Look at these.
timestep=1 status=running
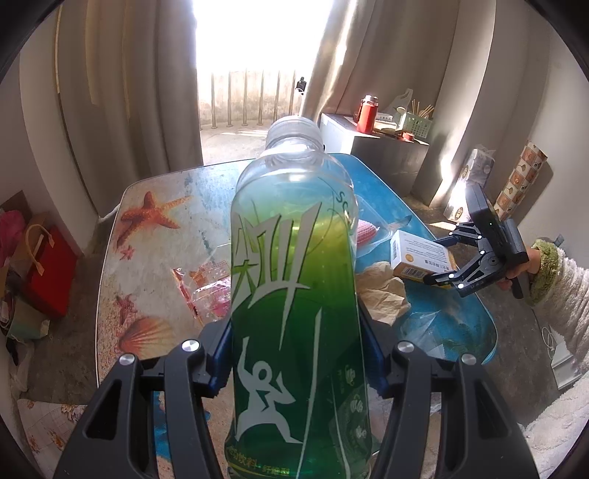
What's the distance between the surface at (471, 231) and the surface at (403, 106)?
The distance is about 109.0 cm.

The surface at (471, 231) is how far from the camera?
It's 28.9 cm away.

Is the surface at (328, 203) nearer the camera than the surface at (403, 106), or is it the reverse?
The nearer one is the surface at (328, 203).

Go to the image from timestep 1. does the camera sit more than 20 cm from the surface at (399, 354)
No

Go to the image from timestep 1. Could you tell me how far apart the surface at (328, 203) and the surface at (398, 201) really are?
Close to 43.3 cm.

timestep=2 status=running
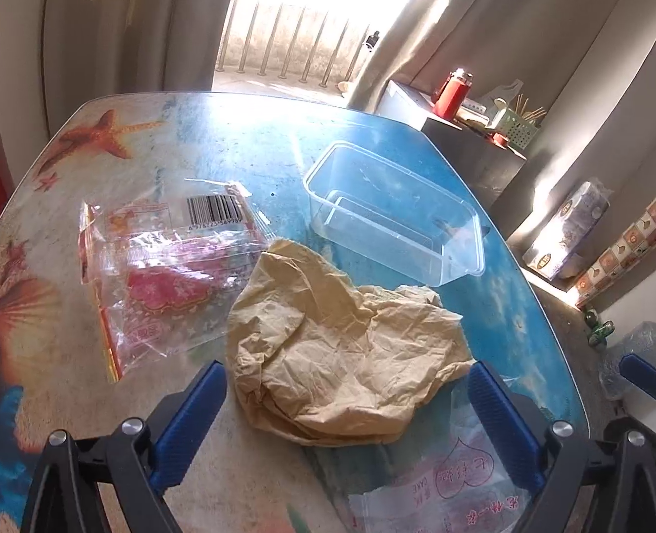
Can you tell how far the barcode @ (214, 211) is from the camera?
Close to 20.0 cm.

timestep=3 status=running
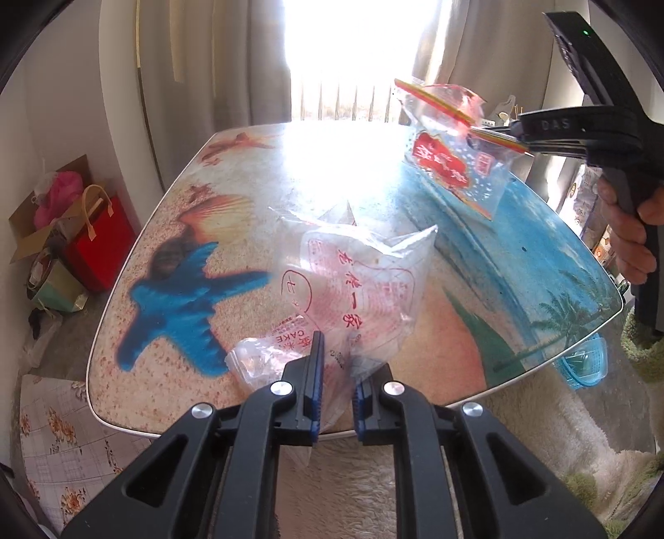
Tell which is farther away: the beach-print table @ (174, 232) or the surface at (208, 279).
The beach-print table @ (174, 232), it's more distant.

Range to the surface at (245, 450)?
The camera is 4.9 cm from the surface at (245, 450).

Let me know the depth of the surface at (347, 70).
It's 158.9 cm away.

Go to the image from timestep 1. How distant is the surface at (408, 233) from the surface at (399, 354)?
Roughly 30.5 cm in a straight line.

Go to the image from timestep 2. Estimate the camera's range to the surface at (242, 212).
21.3 cm from the camera.

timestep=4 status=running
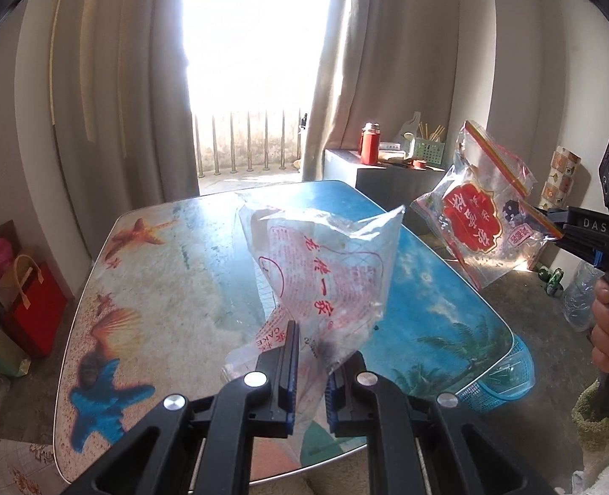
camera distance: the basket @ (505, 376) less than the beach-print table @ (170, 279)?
No

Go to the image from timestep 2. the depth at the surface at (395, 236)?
About 21.9 cm.

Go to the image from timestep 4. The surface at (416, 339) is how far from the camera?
Its depth is about 27.4 cm.

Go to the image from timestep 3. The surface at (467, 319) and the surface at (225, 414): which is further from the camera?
the surface at (467, 319)

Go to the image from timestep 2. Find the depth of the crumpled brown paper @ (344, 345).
The depth is 18.4 cm.

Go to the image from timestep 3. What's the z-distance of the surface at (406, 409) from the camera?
I'd estimate 6.5 cm.

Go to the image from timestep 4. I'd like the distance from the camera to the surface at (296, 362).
The camera is 8.4 cm from the surface at (296, 362).

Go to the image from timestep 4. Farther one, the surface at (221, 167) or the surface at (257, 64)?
The surface at (221, 167).

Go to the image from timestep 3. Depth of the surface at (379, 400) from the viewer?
Its depth is about 7.4 cm.

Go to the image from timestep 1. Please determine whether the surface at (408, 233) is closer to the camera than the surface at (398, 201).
Yes

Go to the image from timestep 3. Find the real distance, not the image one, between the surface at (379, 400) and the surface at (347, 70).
Somewhere around 233.8 cm.

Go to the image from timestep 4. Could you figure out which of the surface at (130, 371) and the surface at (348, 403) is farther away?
The more distant is the surface at (130, 371).

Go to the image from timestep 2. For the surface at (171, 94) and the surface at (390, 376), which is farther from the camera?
It would be the surface at (171, 94).

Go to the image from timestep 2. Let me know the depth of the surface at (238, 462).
The surface at (238, 462) sits about 13.6 cm away.

